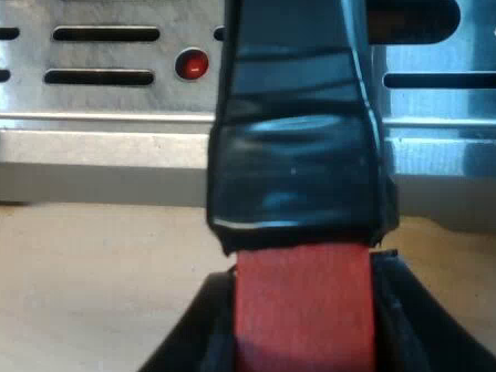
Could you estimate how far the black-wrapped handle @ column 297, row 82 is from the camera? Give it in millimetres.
Its depth is about 111 millimetres.
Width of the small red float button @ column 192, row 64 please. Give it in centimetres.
Close to 1.1 centimetres.
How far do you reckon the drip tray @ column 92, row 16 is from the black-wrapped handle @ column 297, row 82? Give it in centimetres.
13.9 centimetres
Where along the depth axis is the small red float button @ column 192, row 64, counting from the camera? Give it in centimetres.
Roughly 21.8 centimetres.
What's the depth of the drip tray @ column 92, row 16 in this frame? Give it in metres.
It's about 0.227 metres away.
